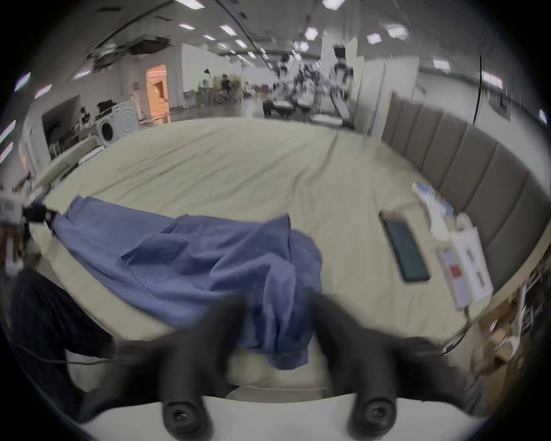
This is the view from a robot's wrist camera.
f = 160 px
How far off is the surface at 183,177 from whoever took this picture?
Answer: 342 mm
In this photo, does the surface at 197,187 lie less than 500 mm from the point the shot was taken from? Return a boolean.
Answer: True
Determine whether the surface at 354,219 is positioned farther from the camera than the surface at 273,177. Return a boolean.
Answer: False
How far into the scene is the surface at 225,168, counting from the camera?
Answer: 388 mm
